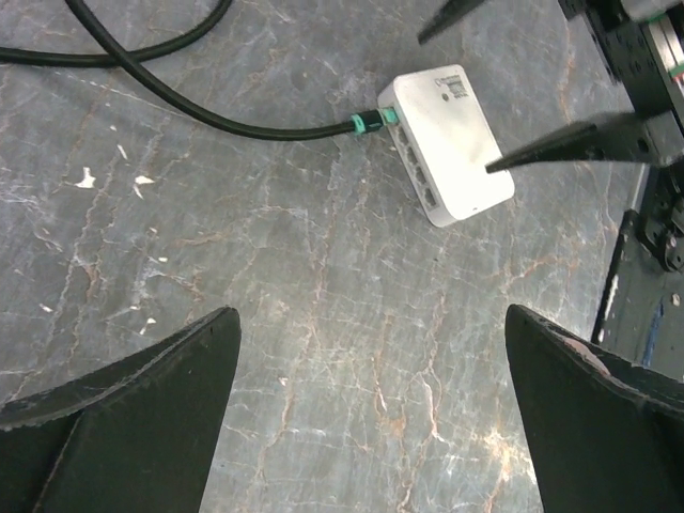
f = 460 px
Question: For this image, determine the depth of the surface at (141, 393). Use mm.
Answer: ~90 millimeters.

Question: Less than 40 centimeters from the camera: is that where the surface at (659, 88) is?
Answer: Yes.

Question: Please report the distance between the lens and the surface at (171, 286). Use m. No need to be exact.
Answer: ~0.24 meters.

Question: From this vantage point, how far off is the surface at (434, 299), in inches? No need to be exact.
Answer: ~12 inches.

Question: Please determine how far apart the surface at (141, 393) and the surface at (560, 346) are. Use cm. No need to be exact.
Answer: ~9 centimeters.

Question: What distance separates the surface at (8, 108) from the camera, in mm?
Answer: ~228 millimeters.

